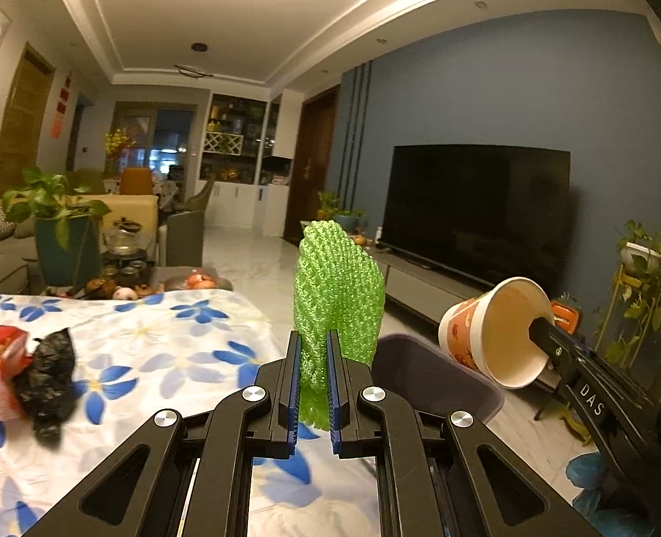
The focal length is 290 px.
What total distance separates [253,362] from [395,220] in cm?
204.0

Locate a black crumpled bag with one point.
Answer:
(48, 384)

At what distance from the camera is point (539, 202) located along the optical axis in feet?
3.956

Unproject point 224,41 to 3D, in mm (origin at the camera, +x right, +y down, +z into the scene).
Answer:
(-1260, -2832, 2527)

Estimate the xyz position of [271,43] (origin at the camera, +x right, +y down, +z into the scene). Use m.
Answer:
(-0.675, -2.784, 2.664)

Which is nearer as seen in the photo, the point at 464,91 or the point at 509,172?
the point at 509,172

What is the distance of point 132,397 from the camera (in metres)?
0.212

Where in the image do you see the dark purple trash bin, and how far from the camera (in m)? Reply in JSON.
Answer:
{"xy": [435, 379], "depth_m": 0.426}

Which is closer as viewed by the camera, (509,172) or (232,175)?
(509,172)

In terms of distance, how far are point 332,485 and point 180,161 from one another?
5057 mm

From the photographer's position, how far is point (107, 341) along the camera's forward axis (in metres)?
0.294

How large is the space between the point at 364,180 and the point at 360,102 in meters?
0.946

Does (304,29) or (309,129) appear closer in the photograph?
(304,29)

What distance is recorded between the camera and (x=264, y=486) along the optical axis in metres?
0.165

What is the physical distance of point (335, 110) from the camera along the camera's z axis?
3315 mm

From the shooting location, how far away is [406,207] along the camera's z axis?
2091 millimetres

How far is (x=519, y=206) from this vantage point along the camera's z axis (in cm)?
132.1

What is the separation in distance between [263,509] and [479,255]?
1.738 m

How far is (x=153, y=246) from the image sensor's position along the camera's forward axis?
1.636m

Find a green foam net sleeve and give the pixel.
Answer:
[341, 295]
